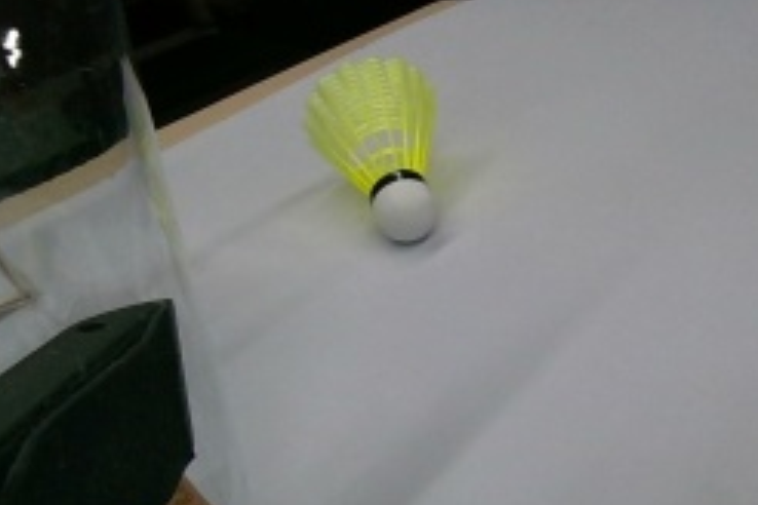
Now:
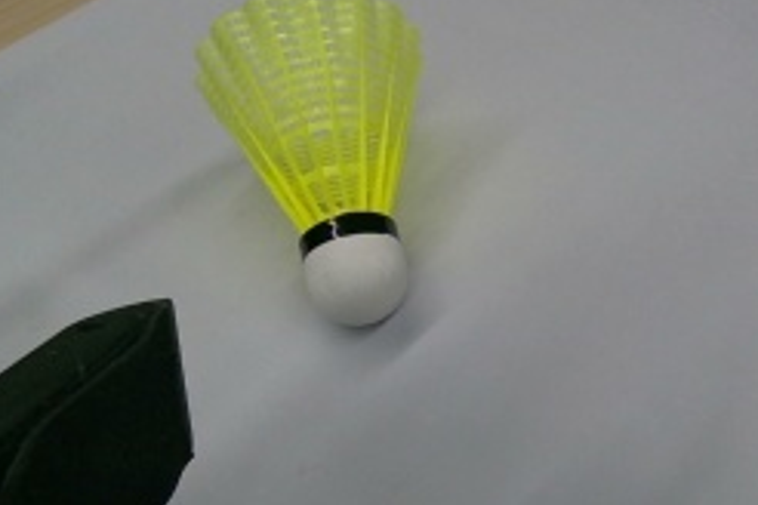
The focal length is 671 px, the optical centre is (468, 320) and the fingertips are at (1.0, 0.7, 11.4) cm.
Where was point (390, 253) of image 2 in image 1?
[424, 192]
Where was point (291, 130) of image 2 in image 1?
[364, 132]
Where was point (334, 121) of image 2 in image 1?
[388, 125]
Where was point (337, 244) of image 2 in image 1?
[391, 186]
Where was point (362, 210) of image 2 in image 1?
[406, 169]
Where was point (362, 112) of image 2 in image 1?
[404, 121]
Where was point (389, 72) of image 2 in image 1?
[419, 102]
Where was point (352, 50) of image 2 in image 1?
[398, 90]
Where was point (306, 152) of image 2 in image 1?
[373, 142]
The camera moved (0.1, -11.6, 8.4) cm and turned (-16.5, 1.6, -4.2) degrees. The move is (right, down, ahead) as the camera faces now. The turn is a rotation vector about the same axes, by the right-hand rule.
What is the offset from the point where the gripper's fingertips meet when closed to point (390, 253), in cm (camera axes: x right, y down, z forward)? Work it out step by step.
Same point in image 1: (424, 192)
Lens distortion: small
With the camera's turn undone = (424, 192) rotated by (16.5, -1.6, 4.2) degrees = (418, -31)
Shift in y = -31 − 253 = -284 px
Pixels from centre = -31 − 320 = -351 px
Depth = (focal length × move down − pixels from centre × move ahead) / shift = (671 × (-11.6) − (-351) × 8.4) / (-284) = (-7783.6 − (-2948.4)) / (-284) = -4835.2 / (-284) = 17.0 cm
Right of the camera = (x − centre x) × depth / focal length = (390 − 468) × 17.0 / 671 = -2.0 cm
Down from the camera = (y − centre y) × depth / focal length = (253 − 320) × 17.0 / 671 = -1.7 cm
Offset = (right, down, depth) − fingertips = (-2.0, -1.7, 17.0) − (1.0, 0.7, 11.4) = (-3.0, -2.4, 5.6) cm
Would the fingertips close on that exact spot? no
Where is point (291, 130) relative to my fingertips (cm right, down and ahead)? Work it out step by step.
Same point in image 1: (364, 132)
Lens distortion: small
With the camera's turn undone = (364, 132) rotated by (16.5, -1.6, 4.2) degrees = (353, -113)
Shift in y = -113 − 130 = -243 px
Pixels from centre = -113 − 320 = -433 px
Depth = (focal length × move down − pixels from centre × move ahead) / shift = (671 × (-11.6) − (-433) × 8.4) / (-243) = (-7783.6 − (-3637.2)) / (-243) = -4146.4 / (-243) = 17.1 cm
Right of the camera = (x − centre x) × depth / focal length = (291 − 468) × 17.1 / 671 = -4.5 cm
Down from the camera = (y − centre y) × depth / focal length = (130 − 320) × 17.1 / 671 = -4.8 cm
Offset = (right, down, depth) − fingertips = (-4.5, -4.8, 17.1) − (1.0, 0.7, 11.4) = (-5.5, -5.5, 5.7) cm
Would the fingertips close on that exact spot? no
